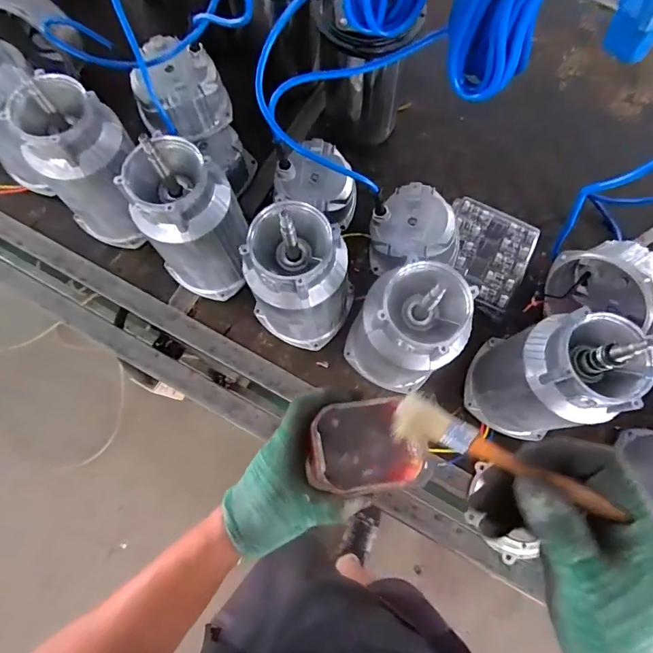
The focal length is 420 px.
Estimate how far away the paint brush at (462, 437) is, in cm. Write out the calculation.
Edge pixels: (397, 406), (630, 523)
Real span parallel to the image plane ~ 17.7 cm
Apparent span = sqrt((630 - 397)**2 + (523 - 406)**2) = 261 px
Distance from the camera = focal length * real span / apparent span = 420 * 17.7 / 261 = 28.5 cm
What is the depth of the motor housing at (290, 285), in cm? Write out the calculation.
Edge pixels: (296, 201), (296, 347)
Real span parallel to the image plane ~ 18.4 cm
Apparent span = 347 - 201 = 146 px
Distance from the camera = focal length * real span / apparent span = 420 * 18.4 / 146 = 52.9 cm
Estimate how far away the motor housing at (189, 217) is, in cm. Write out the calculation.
Edge pixels: (139, 139), (241, 288)
Real span parallel to the image plane ~ 23.2 cm
Apparent span = sqrt((241 - 139)**2 + (288 - 139)**2) = 181 px
Distance from the camera = focal length * real span / apparent span = 420 * 23.2 / 181 = 53.8 cm
